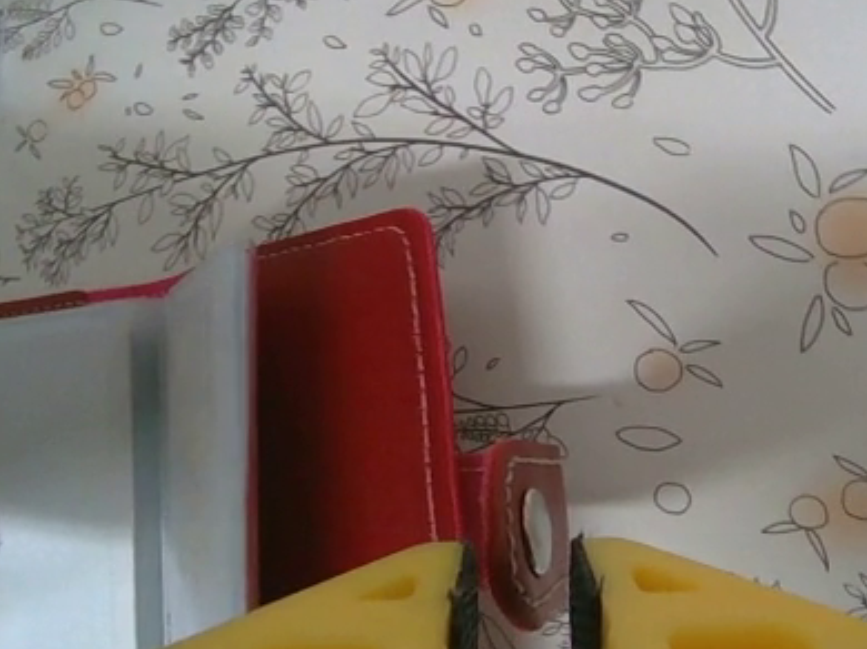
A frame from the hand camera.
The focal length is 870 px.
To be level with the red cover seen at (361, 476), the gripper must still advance 3.9 cm.
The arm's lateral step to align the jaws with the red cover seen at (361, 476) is 2.5 cm left.
